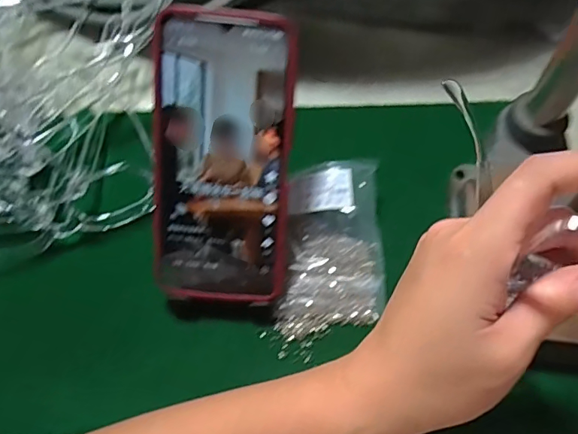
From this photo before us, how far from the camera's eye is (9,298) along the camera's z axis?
0.340 meters

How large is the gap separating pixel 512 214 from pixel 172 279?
218 millimetres

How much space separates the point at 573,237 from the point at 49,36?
46.1 centimetres

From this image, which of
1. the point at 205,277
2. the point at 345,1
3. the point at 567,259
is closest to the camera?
the point at 567,259

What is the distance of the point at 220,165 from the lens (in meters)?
0.301

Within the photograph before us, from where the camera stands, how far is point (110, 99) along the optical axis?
0.407 metres

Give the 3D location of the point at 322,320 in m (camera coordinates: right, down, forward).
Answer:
(0.023, 0.070, 0.323)

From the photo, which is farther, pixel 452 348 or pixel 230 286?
pixel 230 286

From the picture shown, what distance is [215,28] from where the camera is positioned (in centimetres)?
28.7

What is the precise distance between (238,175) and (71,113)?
151mm

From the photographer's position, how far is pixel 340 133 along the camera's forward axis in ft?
1.374

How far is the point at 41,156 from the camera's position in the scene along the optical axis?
34.7 centimetres

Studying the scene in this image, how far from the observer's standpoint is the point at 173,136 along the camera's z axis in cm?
30.1

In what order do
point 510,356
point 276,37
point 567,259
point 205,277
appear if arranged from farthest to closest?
point 205,277 → point 276,37 → point 567,259 → point 510,356

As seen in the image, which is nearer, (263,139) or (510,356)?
(510,356)

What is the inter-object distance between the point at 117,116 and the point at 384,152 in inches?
8.87

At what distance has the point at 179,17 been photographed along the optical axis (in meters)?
0.287

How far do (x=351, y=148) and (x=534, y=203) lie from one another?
26.4 cm

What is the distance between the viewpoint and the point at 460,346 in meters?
0.170

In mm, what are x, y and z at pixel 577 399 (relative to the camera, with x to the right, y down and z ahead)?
(186, 117, 289)

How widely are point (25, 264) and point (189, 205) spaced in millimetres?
134

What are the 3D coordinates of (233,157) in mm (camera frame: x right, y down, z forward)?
(-32, -35, 299)

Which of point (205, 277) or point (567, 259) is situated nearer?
point (567, 259)
